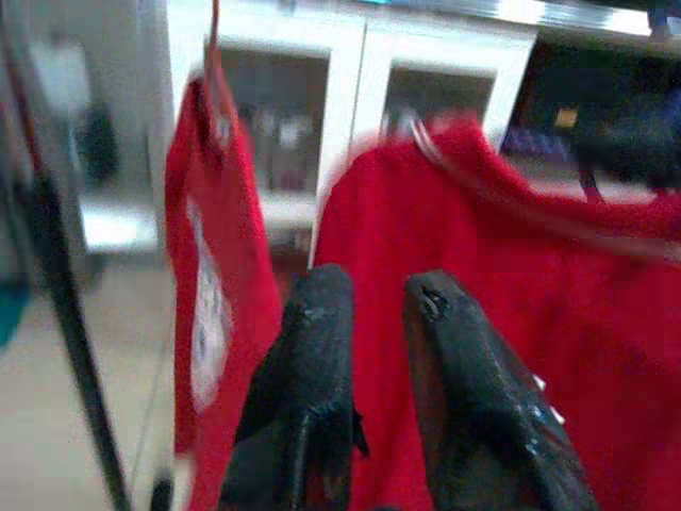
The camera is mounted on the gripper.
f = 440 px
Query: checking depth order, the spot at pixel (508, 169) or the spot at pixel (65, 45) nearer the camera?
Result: spot at pixel (508, 169)
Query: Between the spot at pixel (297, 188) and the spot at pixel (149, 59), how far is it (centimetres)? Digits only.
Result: 36.1
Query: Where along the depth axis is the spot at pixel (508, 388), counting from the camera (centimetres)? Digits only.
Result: 6.1
